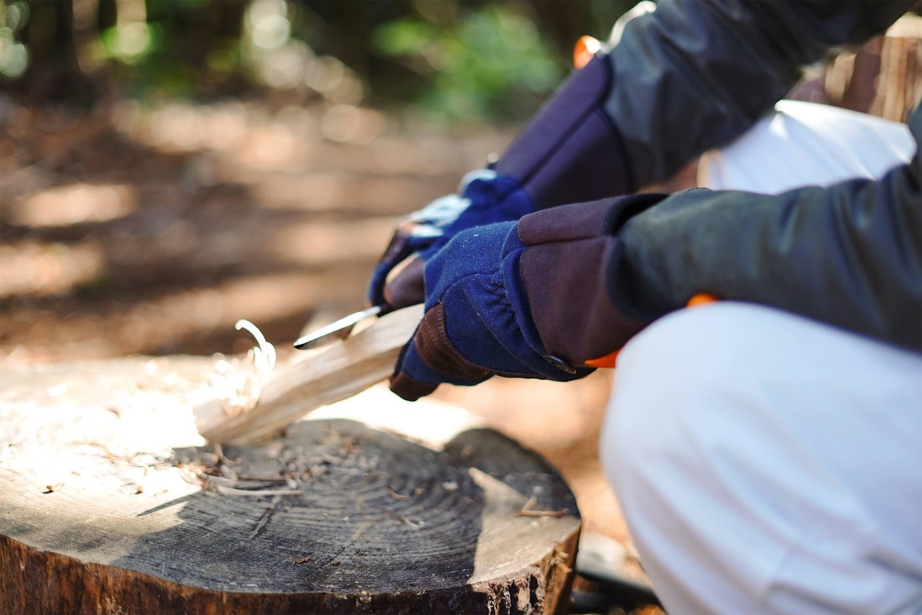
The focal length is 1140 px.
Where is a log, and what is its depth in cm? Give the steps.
Pixel: (310, 381)
Edges: (203, 434), (422, 312)
Size in pixels = sqrt((422 - 203)^2 + (434 - 312)^2) = 251 px
Physical size: about 20.6 cm
Distance from the camera = focal length * physical size / size in pixels = 1140 * 20.6 / 251 = 93.6 cm
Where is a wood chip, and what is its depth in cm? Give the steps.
Pixel: (256, 491)
Edges: (218, 490), (303, 493)
Size in pixels = sqrt((303 - 218)^2 + (493 - 490)^2) = 85 px
Physical size: about 6.6 cm
Distance from the camera = focal length * physical size / size in pixels = 1140 * 6.6 / 85 = 88.5 cm
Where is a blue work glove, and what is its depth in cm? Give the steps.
Pixel: (522, 299)
Edges: (390, 382), (661, 197)
Size in pixels = sqrt((661 - 390)^2 + (382 - 197)^2) = 328 px
Physical size: about 22.0 cm
Distance from the camera = focal length * physical size / size in pixels = 1140 * 22.0 / 328 = 76.5 cm
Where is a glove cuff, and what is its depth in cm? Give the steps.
Pixel: (577, 276)
Edges: (574, 365), (581, 204)
Size in pixels = sqrt((581 - 574)^2 + (365 - 204)^2) = 161 px
Physical size: about 10.2 cm
Distance from the camera = focal length * physical size / size in pixels = 1140 * 10.2 / 161 = 72.2 cm
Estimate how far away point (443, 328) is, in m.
0.81
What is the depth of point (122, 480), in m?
0.87
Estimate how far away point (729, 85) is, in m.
1.01
